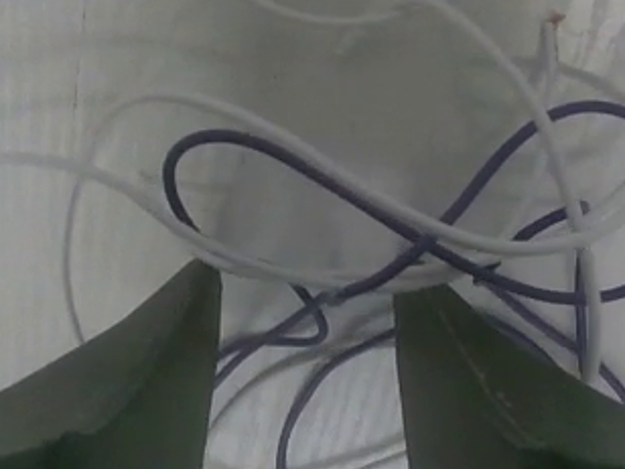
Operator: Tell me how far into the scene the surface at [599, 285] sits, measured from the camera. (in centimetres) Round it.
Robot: 15 centimetres
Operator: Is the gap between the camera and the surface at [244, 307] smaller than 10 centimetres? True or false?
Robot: False
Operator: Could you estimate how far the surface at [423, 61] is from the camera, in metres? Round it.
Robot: 0.13 metres
